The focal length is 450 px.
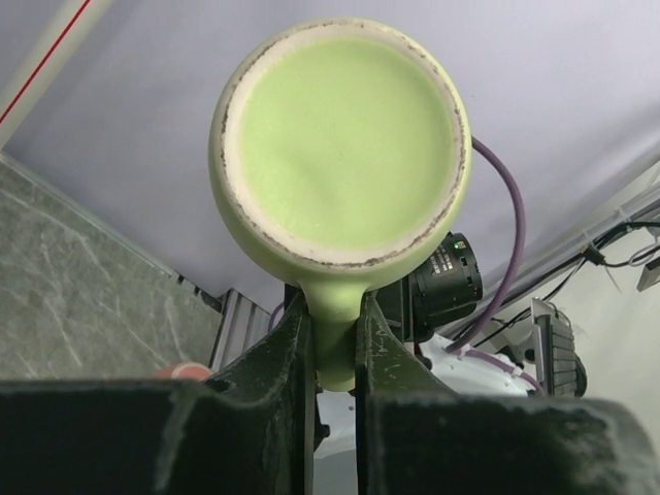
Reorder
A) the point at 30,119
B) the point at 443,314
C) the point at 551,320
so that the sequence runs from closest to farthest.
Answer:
1. the point at 443,314
2. the point at 30,119
3. the point at 551,320

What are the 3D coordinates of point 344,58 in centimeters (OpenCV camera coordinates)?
(0.4, -4.4, 10.4)

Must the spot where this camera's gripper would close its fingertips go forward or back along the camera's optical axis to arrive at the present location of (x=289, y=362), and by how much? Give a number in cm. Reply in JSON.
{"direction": "back", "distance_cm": 5.7}

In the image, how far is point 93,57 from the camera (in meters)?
0.54

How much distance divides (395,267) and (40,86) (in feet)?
1.35

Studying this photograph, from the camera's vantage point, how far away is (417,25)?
530 mm

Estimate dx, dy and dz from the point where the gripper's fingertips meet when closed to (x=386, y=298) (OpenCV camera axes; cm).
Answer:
(2.7, 0.9, 9.3)

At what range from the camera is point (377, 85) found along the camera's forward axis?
103mm

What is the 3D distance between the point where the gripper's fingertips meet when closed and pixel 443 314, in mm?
203

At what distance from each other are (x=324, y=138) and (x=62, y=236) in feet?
1.80

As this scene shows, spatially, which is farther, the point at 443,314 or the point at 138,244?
the point at 138,244

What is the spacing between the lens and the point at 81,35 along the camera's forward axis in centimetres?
37.0

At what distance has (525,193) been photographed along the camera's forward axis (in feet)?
2.21

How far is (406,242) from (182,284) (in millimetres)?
638

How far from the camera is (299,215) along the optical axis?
100mm

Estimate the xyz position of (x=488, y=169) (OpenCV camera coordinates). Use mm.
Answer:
(237, -116, 649)

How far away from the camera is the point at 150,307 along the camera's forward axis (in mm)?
585

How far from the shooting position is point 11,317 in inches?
17.62

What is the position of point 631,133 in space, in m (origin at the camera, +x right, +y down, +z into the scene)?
(0.450, -0.170, 0.630)

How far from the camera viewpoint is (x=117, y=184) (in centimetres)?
63.2

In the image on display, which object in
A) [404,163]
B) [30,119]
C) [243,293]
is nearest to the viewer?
[404,163]

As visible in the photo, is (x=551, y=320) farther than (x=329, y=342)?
Yes

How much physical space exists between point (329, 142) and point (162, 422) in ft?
0.24

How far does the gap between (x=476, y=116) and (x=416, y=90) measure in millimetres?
553

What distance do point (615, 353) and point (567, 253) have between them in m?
0.65

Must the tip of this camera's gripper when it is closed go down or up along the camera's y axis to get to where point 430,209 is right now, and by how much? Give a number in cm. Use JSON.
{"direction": "up", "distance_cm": 2.7}

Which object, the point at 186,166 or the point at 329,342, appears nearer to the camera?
the point at 329,342
